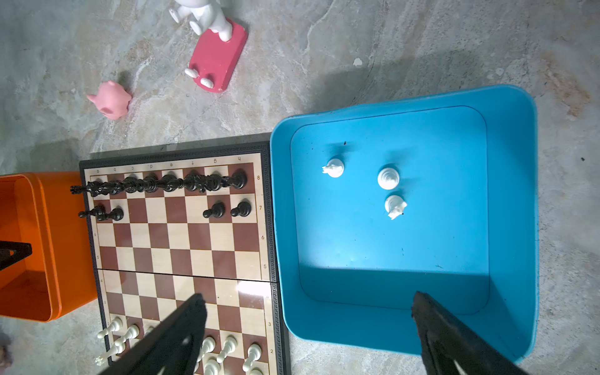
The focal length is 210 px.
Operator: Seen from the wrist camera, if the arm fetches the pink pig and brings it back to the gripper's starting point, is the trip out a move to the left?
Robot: Yes.
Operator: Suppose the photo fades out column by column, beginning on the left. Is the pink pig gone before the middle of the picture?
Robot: Yes.
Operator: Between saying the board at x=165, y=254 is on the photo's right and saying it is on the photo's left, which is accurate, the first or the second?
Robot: The second.
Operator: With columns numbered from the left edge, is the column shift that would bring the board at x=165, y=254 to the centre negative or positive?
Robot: Positive.
